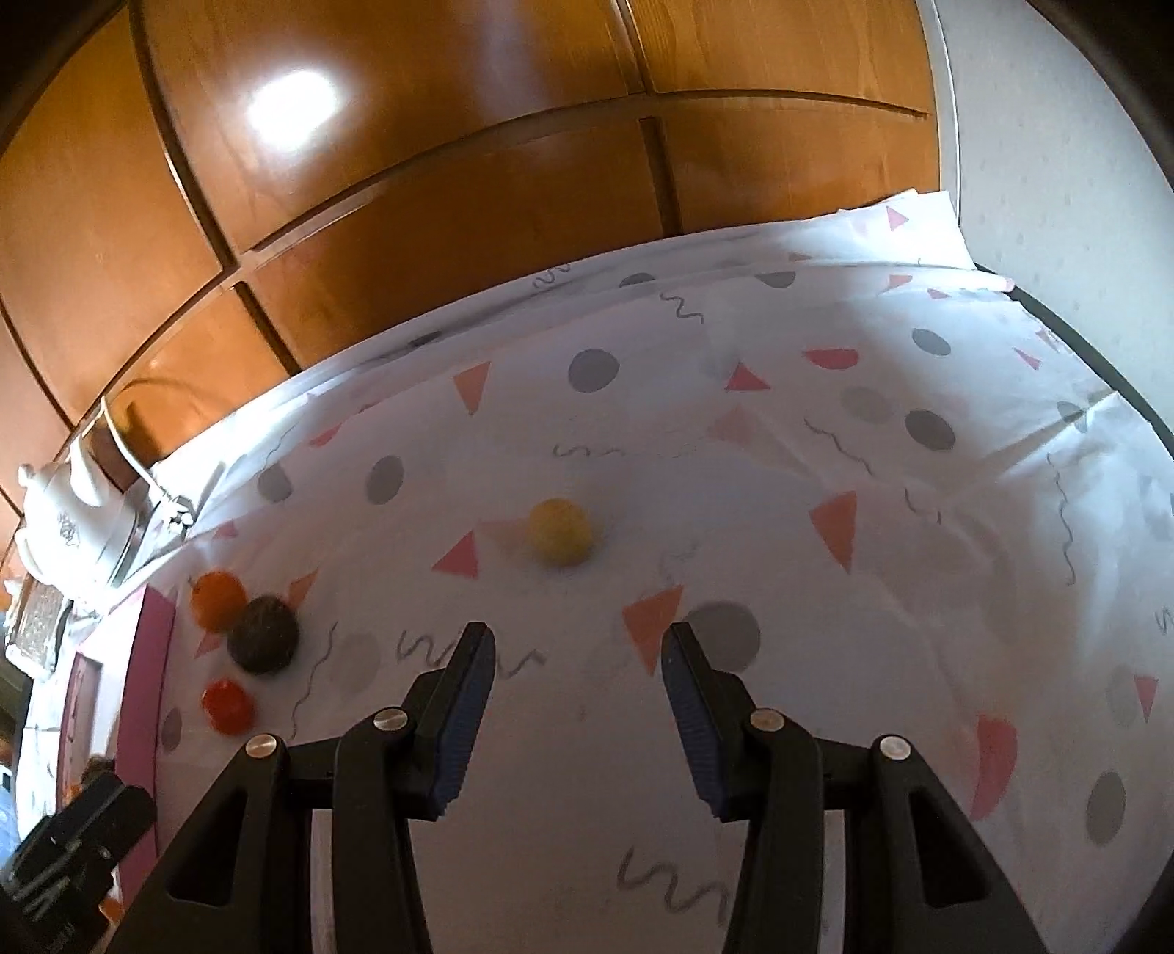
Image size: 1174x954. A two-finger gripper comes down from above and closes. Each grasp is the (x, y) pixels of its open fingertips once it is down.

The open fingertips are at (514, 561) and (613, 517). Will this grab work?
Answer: Yes

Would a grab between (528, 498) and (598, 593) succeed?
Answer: Yes

